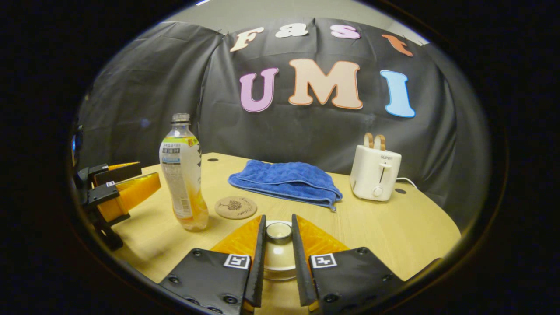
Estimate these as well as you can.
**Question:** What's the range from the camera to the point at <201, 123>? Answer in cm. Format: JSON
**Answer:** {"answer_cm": 90.2}

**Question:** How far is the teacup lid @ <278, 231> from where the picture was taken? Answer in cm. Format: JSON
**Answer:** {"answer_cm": 10.7}

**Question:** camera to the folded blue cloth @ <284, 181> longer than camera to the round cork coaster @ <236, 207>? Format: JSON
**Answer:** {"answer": true}

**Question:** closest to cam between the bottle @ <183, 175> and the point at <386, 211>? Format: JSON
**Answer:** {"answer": "bottle @ <183, 175>"}

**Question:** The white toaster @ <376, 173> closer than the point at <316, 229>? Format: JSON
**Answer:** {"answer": false}

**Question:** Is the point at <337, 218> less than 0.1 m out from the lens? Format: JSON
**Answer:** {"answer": false}

